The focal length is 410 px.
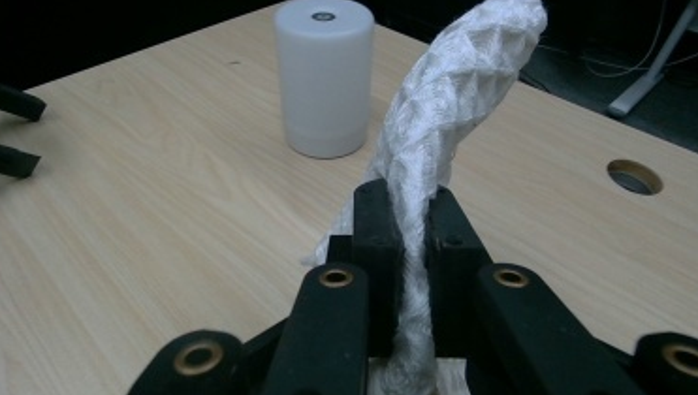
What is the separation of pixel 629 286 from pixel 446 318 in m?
0.287

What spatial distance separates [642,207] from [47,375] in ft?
1.502

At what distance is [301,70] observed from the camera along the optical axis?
32.5cm

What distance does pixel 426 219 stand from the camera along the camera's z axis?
9.4cm

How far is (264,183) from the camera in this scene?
1.185ft

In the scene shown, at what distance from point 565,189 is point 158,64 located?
1.558ft

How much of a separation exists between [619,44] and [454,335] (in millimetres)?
2118

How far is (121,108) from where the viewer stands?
17.14 inches

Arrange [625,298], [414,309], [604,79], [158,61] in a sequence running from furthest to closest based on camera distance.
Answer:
[604,79], [158,61], [625,298], [414,309]

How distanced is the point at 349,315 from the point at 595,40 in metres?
2.109

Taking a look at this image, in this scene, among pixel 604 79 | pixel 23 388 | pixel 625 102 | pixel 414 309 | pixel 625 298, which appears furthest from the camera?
pixel 604 79

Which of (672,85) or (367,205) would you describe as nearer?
(367,205)

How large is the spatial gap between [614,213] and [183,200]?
1.207 feet

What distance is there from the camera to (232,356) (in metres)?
0.059

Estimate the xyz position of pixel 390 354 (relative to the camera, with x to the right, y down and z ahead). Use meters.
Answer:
(0.009, 0.033, 0.087)

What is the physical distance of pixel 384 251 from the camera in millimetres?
79

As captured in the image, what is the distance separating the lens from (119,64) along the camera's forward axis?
1.639 ft

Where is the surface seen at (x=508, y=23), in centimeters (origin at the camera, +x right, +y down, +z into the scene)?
(4.0, -4.4, 10.0)

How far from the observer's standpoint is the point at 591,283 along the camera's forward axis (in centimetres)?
29.6

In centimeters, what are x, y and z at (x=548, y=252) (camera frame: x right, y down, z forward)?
(15.6, 4.4, 31.5)

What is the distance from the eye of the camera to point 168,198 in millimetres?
347

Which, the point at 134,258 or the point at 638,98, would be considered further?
the point at 638,98

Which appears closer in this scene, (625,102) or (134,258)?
(134,258)
